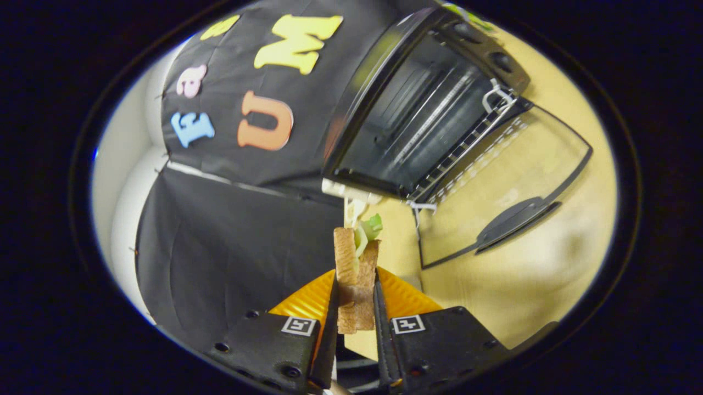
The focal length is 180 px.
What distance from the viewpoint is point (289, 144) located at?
2.452 ft

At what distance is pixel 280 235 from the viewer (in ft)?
2.826

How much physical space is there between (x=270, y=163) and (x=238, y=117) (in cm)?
34.0

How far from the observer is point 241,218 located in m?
0.820

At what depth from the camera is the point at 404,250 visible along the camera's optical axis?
0.321 m

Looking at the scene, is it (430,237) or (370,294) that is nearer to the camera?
(370,294)

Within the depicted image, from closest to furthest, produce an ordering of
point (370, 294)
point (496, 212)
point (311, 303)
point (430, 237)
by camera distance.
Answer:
point (311, 303)
point (370, 294)
point (496, 212)
point (430, 237)

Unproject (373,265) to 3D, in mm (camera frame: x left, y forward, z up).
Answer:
(-13, 124, -51)

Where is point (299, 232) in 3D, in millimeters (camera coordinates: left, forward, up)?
(298, 902, -166)

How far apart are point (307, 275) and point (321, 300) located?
2.722ft

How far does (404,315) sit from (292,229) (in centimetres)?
90.3

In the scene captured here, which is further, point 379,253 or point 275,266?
point 275,266

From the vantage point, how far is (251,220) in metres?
0.838

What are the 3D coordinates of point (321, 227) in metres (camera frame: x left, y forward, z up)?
(0.186, 0.955, -0.144)

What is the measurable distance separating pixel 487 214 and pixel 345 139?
0.663 feet

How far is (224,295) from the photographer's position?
0.593 metres

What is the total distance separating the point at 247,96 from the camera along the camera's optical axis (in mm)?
551

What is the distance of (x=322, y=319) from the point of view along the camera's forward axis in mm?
72

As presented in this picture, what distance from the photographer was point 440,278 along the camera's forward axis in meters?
0.216

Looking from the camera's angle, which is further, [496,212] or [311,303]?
[496,212]

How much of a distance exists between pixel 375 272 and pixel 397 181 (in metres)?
0.179

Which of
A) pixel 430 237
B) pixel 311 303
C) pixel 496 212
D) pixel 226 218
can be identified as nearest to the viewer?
pixel 311 303

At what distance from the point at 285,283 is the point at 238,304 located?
0.994ft
